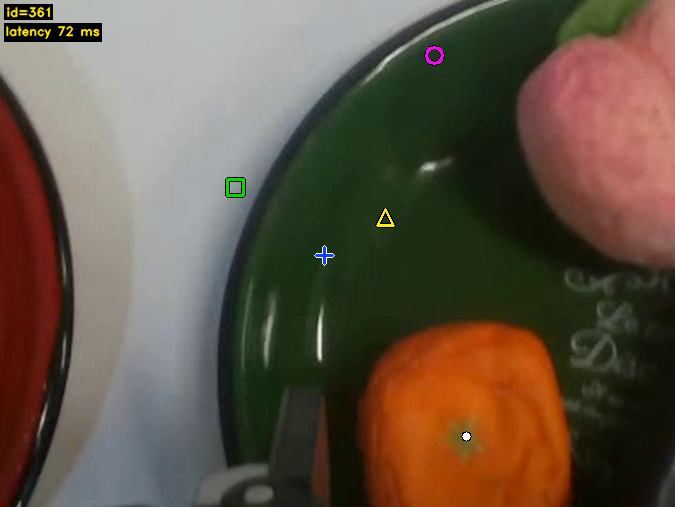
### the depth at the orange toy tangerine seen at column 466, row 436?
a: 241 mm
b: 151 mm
a

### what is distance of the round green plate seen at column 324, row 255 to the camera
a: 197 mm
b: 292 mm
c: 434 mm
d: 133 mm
b

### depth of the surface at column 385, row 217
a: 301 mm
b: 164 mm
a

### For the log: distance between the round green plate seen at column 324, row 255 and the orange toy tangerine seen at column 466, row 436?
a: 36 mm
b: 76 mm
b

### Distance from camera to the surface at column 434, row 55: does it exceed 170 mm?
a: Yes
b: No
a

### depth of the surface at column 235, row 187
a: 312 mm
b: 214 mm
a

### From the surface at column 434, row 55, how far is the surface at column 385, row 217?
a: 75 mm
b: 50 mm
b

